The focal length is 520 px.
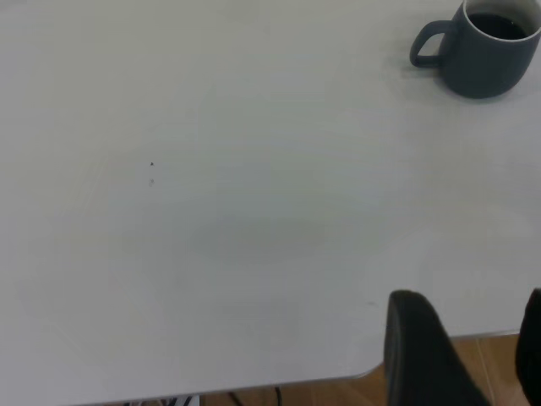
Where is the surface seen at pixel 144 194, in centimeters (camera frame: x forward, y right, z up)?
(53.1, -13.4, 1.5)

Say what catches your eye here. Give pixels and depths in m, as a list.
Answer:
- grey cup (494,59): 0.520 m

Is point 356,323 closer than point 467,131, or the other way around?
point 356,323

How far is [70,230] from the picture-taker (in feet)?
1.695

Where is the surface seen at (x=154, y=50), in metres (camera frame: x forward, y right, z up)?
(0.612, -0.143, 0.187)

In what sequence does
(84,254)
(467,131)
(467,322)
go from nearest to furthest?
(467,322) → (84,254) → (467,131)

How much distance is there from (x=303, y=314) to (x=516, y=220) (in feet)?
0.748

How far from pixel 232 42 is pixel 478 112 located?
29.0cm

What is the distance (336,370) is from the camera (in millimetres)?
453

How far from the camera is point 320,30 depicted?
2.028ft

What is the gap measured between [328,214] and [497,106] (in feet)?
0.743

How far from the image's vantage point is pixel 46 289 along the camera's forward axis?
491 mm

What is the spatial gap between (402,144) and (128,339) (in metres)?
0.335

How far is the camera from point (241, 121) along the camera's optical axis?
56.7 cm

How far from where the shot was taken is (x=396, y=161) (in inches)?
21.28

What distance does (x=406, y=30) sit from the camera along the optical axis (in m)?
0.615

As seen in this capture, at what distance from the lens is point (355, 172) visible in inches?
21.12

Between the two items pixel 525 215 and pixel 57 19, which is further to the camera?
pixel 57 19
